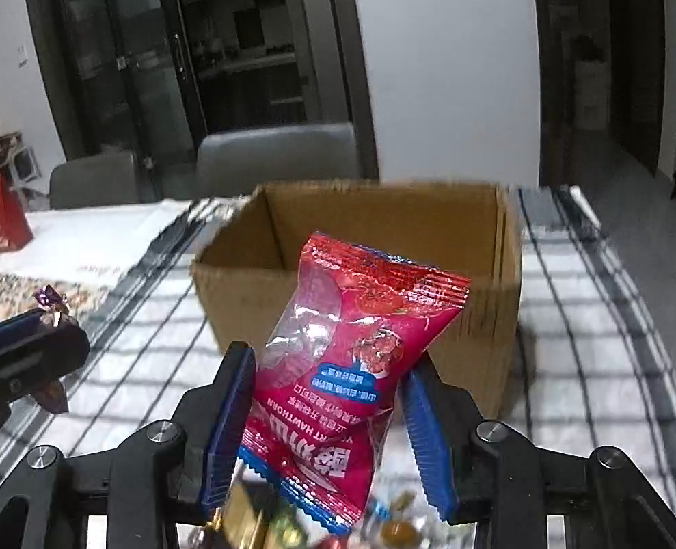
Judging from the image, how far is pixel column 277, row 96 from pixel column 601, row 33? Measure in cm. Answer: Approximately 278.0 cm.
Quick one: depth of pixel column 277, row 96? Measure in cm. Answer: Approximately 329.5 cm.
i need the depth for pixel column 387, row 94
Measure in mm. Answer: Approximately 1329 mm.
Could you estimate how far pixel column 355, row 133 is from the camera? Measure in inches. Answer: Approximately 29.8 in.
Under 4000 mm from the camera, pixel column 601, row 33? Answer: Yes.
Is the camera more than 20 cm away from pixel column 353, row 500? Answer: No.
